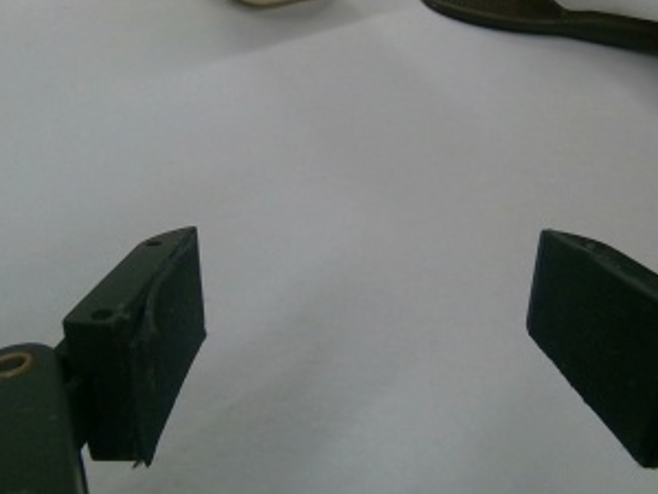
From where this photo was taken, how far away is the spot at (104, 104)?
That's 20.9 centimeters.
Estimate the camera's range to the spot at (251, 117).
It's 22.5 centimeters away.
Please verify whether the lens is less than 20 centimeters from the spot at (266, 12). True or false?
false
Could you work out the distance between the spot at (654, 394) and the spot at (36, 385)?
It comes to 8.9 centimeters.
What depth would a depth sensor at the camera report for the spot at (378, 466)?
Maybe 14.8 centimeters.
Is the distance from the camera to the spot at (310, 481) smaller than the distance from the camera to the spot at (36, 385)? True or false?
false
